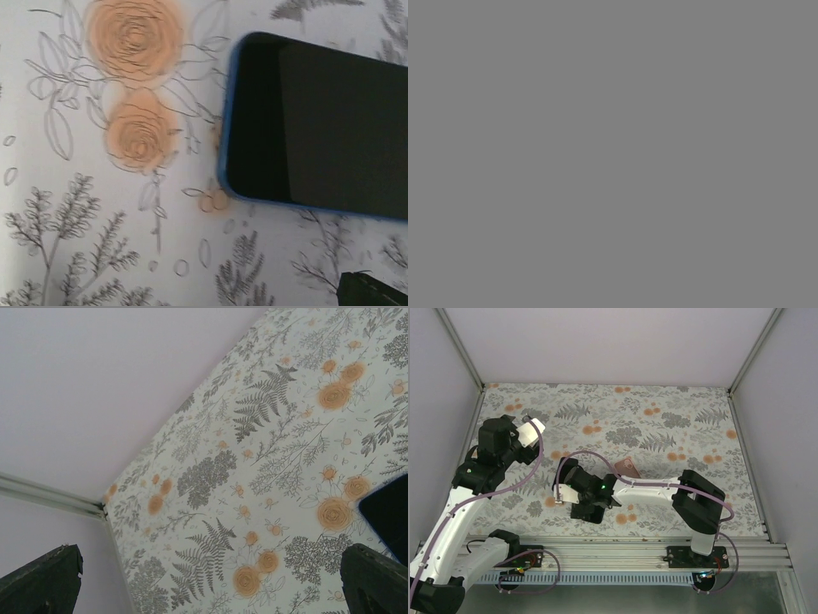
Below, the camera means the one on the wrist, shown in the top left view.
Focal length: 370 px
Q: For pointing straight at the blue-cased phone located at <367, 135>, is the needed shift up or down in the camera frame?
A: Up
Q: Along the gripper's pointing direction, how far is the fingertip plane from the blue-cased phone located at <367, 135>?
A: 0.082 meters
Q: Could you work out how far sideways the hand must move to line up with the blue-cased phone located at <367, 135>?
A: 0.088 meters right
